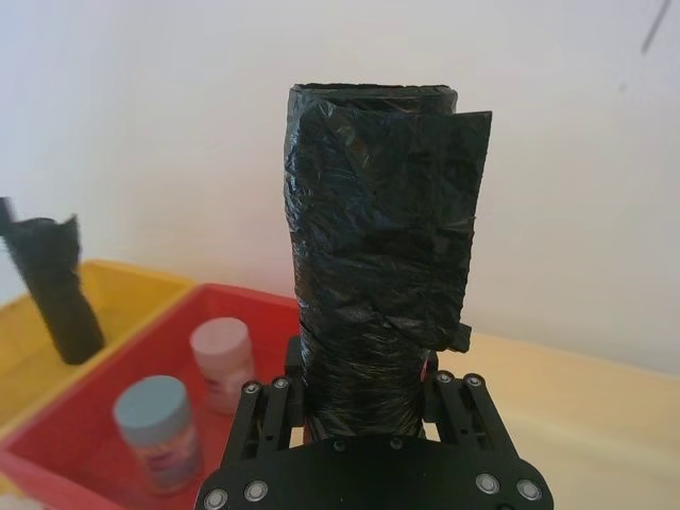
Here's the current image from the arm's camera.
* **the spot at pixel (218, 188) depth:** 456 millimeters
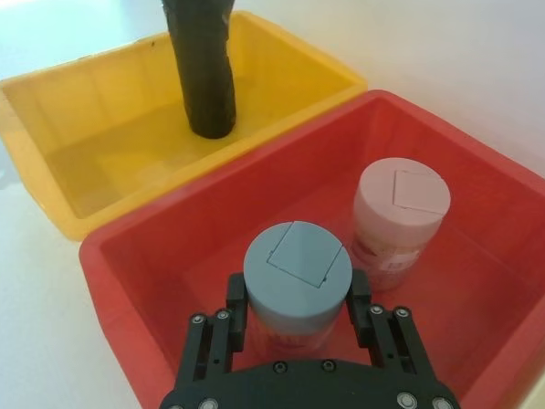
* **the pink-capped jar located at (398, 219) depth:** 164 millimeters
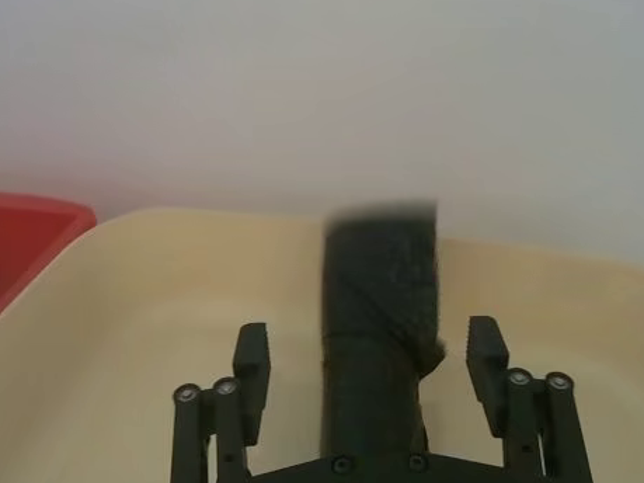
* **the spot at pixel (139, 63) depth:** 308 millimeters
